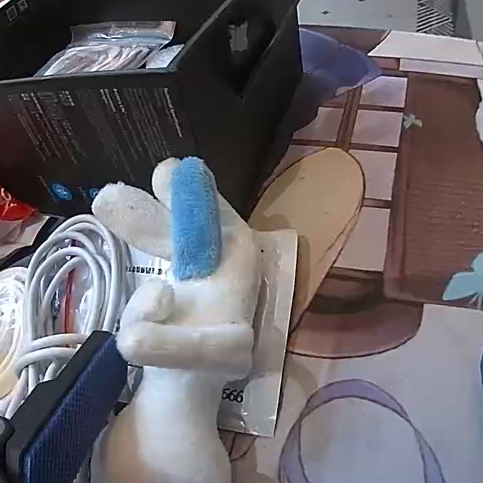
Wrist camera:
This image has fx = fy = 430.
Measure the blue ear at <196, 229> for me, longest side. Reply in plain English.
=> My estimate is 0.031 metres.
